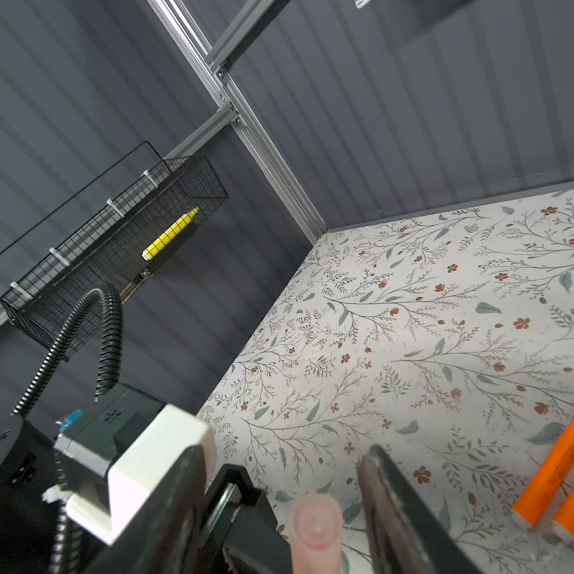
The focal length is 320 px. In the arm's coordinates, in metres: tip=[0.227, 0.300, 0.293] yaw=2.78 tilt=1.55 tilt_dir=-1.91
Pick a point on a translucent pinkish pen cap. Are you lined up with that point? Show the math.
Translucent pinkish pen cap: at (315, 543)
Going straight down, the gripper lands: below the image
Offset right in the image ≈ -0.004 m
Offset up in the image ≈ -0.010 m, ignoring height (the point only appears above the landing spot because of the viewpoint)
Image right, in the arm's axes = (cos(yaw), sin(yaw)) = (cos(2.78), sin(2.78)) = (-0.935, 0.354)
Image up, in the arm's axes = (-sin(yaw), cos(yaw)) = (-0.354, -0.935)
Move = offset right × image right + offset up × image up = -0.004 × (-0.935, 0.354) + (-0.010) × (-0.354, -0.935) = (0.007, 0.008) m
New position = tip + move = (0.227, 0.300) + (0.007, 0.008) = (0.234, 0.308) m
Length of the move = √(0.007² + 0.008²) = 0.011 m
Lined up (within 0.02 m)? 0.011 < 0.02, so yes
